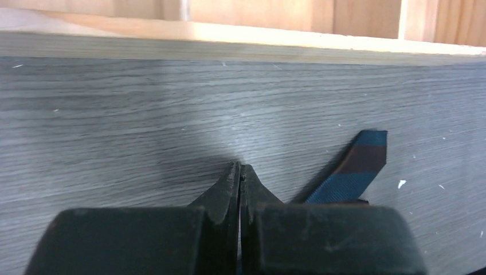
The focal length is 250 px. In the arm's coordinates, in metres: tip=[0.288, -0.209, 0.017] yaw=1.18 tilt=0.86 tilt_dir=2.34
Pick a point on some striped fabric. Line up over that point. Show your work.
Striped fabric: at (345, 184)
Where the gripper would land: (236, 167)
Gap right in the picture ≈ 0.089 m
Gap up in the picture ≈ -0.021 m
Picture right, in the arm's axes = (cos(yaw), sin(yaw)) = (cos(1.18), sin(1.18)) = (0.381, 0.925)
Picture up, in the arm's axes = (-sin(yaw), cos(yaw)) = (-0.925, 0.381)
Move = gap right × picture right + gap up × picture up = 0.089 × (0.381, 0.925) + (-0.021) × (-0.925, 0.381) = (0.053, 0.074) m
Goal = tip + move = (0.288, -0.209) + (0.053, 0.074) = (0.341, -0.135) m
Distance to move = √(0.053² + 0.074²) = 0.091 m
Already lined up (within 0.02 m)? 0.091 ≥ 0.02, so no
